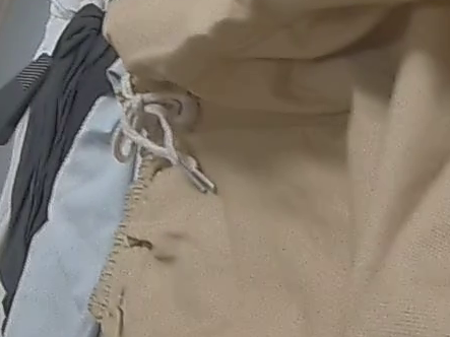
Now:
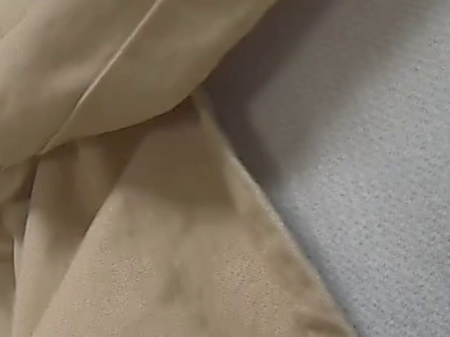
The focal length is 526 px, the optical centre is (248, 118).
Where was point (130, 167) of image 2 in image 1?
out of view
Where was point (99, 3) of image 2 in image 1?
out of view
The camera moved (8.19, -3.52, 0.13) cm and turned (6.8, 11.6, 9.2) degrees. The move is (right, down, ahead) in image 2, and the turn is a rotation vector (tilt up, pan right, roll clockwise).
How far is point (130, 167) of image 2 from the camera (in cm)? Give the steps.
Same point in image 1: out of view, so can't triangulate
Depth ≈ 13.8 cm
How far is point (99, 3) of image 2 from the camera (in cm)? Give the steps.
Same point in image 1: out of view, so can't triangulate
Depth ≈ 10.9 cm
